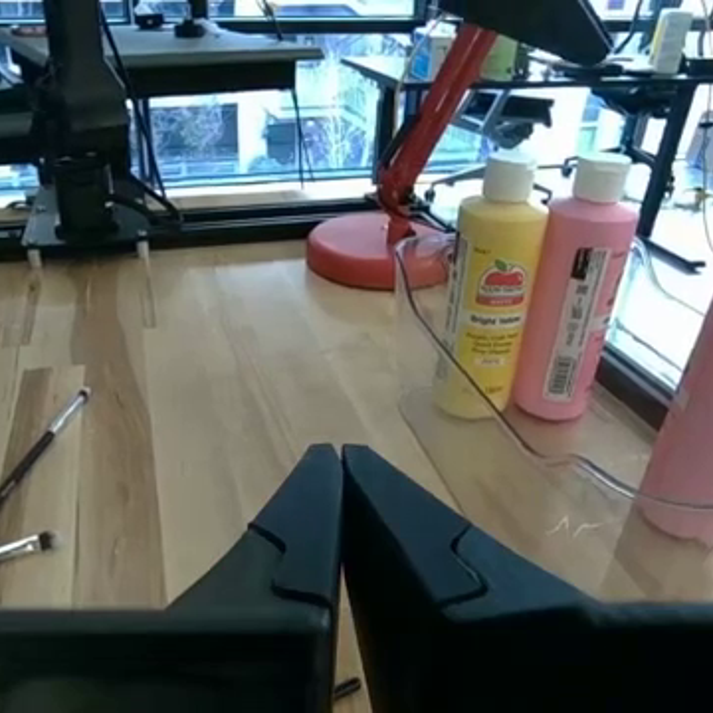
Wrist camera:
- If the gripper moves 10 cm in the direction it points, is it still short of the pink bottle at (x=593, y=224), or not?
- Yes.
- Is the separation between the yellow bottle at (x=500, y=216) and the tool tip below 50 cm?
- Yes.
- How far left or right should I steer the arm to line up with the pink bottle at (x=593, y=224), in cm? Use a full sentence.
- To line the gripper up with the pink bottle at (x=593, y=224), it needs to move 15.7 cm to the right.
